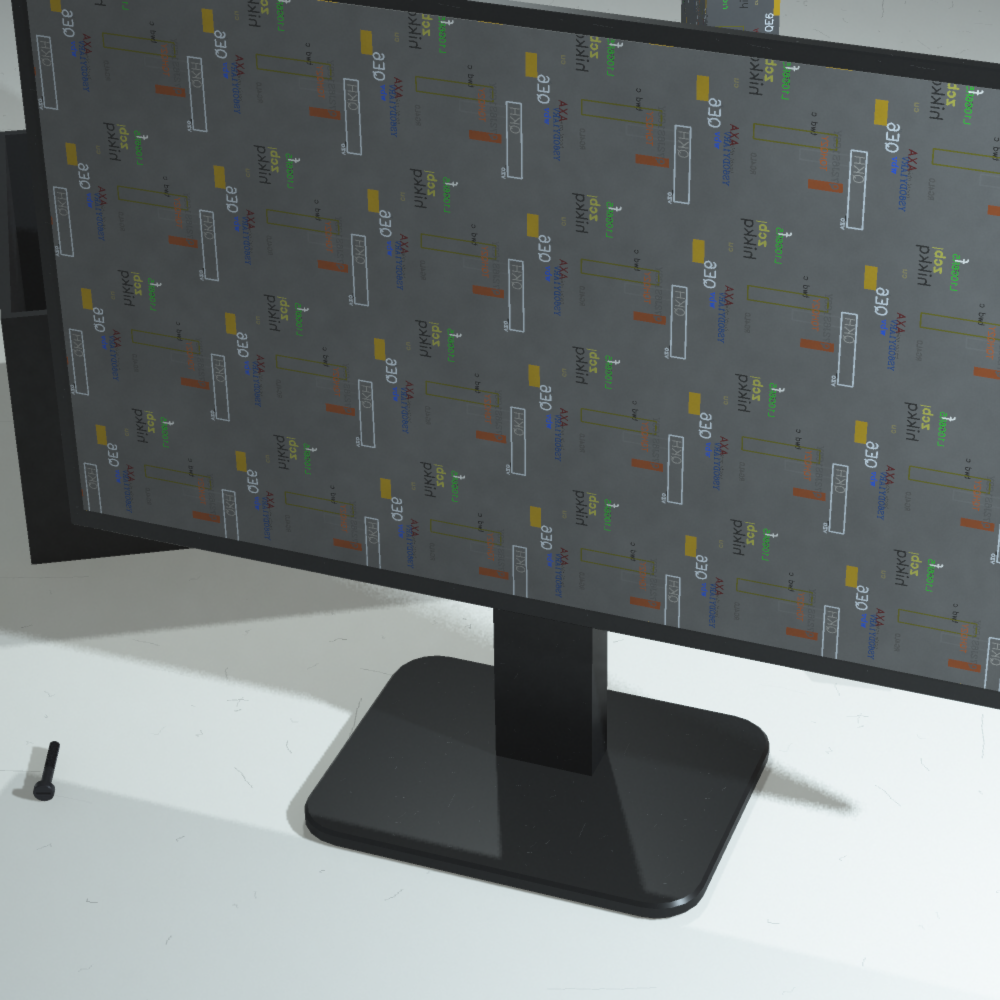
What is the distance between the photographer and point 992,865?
1436mm

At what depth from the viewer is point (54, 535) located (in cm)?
168.0

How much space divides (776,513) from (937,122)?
0.739 ft

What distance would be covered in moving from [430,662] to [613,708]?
0.368 ft

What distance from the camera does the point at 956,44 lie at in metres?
2.341

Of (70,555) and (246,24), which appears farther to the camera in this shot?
(70,555)

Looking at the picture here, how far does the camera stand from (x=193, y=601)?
1.652 meters

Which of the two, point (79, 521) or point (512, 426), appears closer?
point (512, 426)

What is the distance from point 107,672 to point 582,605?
0.322m

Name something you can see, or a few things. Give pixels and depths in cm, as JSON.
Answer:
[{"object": "monitor", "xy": [538, 377], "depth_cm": 135.6}]

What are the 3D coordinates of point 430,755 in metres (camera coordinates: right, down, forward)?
(-0.038, 0.139, 1.505)

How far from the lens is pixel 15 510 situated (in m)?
1.741

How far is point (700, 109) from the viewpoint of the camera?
4.100 ft

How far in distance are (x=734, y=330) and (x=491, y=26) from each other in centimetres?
18.2

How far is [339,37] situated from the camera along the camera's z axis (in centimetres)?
129.7

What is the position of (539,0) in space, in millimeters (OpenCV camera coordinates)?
(35, -439, 2437)

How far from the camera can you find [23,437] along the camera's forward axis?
1641 mm
